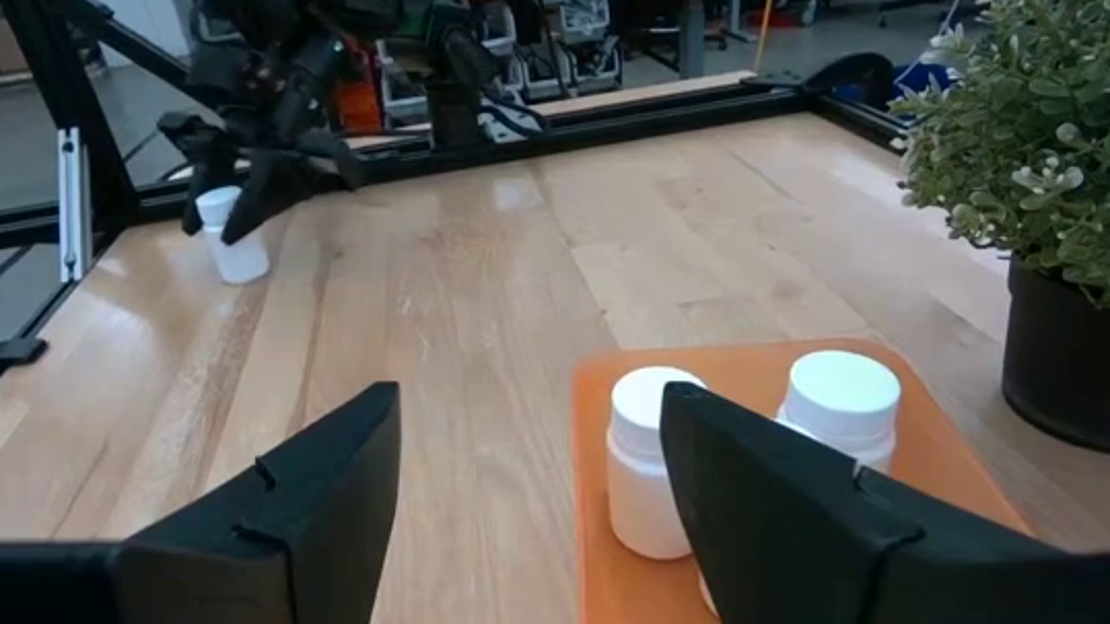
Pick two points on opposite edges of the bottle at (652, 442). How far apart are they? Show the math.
True size: about 7.5 cm
Opposite edges: (643, 554), (659, 367)
Size in the image = sqrt((659 - 643)^2 + (554 - 367)^2) = 188 px
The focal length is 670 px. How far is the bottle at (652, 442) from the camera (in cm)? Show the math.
Distance from the camera = focal length * true size / size in the image = 670 * 7.5 / 188 = 26.7 cm
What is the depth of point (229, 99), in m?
0.495
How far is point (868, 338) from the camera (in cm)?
36.6
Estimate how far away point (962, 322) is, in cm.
36.6
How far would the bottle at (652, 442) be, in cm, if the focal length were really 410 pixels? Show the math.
Distance from the camera = focal length * true size / size in the image = 410 * 7.5 / 188 = 16.4 cm
